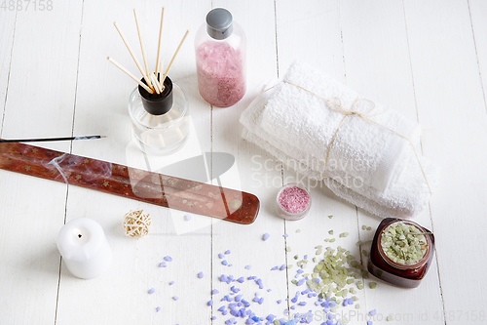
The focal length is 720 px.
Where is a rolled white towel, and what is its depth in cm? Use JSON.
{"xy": [352, 147], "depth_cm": 100.8}
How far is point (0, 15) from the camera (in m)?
1.168
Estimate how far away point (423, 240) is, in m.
0.987
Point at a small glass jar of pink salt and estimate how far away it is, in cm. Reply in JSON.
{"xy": [220, 60], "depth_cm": 104.1}
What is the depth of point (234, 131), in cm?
111.4
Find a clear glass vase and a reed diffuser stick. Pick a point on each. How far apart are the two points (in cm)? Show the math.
Clear glass vase: at (160, 119), depth: about 109.9 cm
Reed diffuser stick: at (141, 42), depth: about 99.8 cm
Difference across the image: about 10.2 cm
Depth difference = 109.9 - 99.8 = 10.1 cm
Straight-line distance = sqrt(difference across the image^2 + depth difference^2) = sqrt(10.2^2 + 10.1^2) = 14.4 cm
